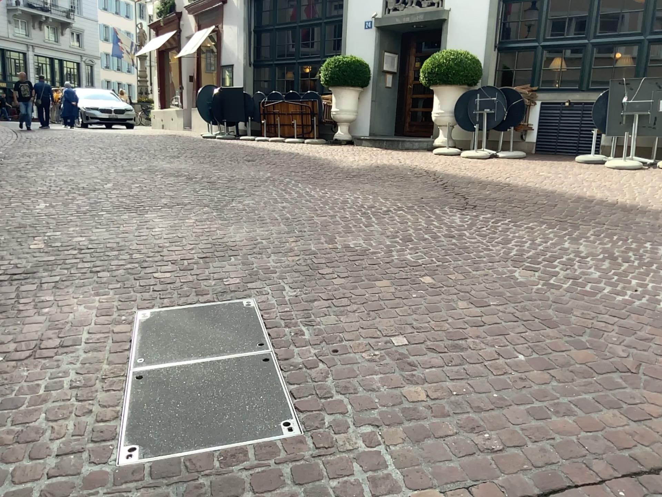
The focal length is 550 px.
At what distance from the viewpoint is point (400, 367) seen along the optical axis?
2484 millimetres

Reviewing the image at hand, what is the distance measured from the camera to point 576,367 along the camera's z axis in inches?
98.0

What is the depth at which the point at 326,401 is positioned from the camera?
7.32 feet

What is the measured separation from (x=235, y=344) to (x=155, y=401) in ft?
1.79

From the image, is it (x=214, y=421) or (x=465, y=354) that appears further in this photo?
(x=465, y=354)

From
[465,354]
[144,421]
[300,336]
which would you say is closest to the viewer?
[144,421]

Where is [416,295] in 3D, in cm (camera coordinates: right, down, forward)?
(54, 28, 329)

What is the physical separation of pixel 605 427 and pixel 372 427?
34.6 inches

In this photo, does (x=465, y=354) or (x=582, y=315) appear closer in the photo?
(x=465, y=354)

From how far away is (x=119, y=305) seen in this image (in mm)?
3111

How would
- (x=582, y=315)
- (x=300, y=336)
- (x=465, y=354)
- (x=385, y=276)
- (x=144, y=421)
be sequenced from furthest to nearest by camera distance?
(x=385, y=276)
(x=582, y=315)
(x=300, y=336)
(x=465, y=354)
(x=144, y=421)

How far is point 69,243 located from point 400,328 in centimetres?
274

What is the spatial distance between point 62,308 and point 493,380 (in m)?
2.32

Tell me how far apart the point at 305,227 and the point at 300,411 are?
2.63 metres

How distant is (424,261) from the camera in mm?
3871

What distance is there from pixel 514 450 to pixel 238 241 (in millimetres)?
2831

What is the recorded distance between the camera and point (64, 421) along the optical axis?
2092mm

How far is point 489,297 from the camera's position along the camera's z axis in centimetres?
325

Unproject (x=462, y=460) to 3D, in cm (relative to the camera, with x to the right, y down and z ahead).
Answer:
(48, 73, 190)

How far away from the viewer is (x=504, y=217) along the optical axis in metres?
4.98

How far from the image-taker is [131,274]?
358 centimetres

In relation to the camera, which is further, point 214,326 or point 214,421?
point 214,326

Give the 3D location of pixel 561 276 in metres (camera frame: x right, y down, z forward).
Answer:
(1.53, 0.18, 3.56)
